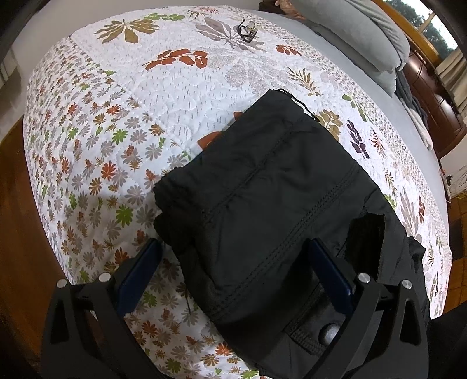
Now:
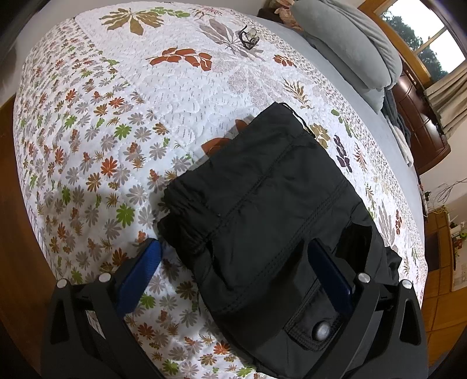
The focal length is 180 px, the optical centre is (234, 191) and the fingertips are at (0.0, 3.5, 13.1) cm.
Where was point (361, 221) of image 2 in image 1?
[378, 210]
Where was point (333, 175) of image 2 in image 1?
[340, 162]
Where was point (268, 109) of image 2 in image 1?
[263, 97]
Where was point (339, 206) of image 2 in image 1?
[348, 196]
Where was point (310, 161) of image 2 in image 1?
[311, 149]
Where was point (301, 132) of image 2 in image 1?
[301, 116]
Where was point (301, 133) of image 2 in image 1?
[300, 118]
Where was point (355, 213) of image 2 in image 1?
[369, 202]
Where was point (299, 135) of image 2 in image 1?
[298, 120]
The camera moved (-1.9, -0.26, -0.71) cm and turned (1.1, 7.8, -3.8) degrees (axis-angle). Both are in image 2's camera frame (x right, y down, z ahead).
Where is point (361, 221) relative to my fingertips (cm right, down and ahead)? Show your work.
Match in image 1: (378, 210)
Lens distortion: too large to triangulate
Depth ~ 15.4 cm
Right of the camera ~ 13.5 cm
Down from the camera ~ 3.2 cm
Offset = (right, down, depth) - fingertips = (13.5, 3.2, 15.4) - (0.0, 3.5, 13.1) = (13.5, -0.3, 2.3) cm
Between the fingers? no
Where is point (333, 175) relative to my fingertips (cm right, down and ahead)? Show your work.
Match in image 1: (340, 162)
Lens distortion: too large to triangulate
Depth ~ 14.5 cm
Right of the camera ~ 8.9 cm
Down from the camera ~ -1.4 cm
Offset = (right, down, depth) - fingertips = (8.9, -1.4, 14.5) - (0.0, 3.5, 13.1) = (8.9, -4.9, 1.4) cm
Between the fingers? no
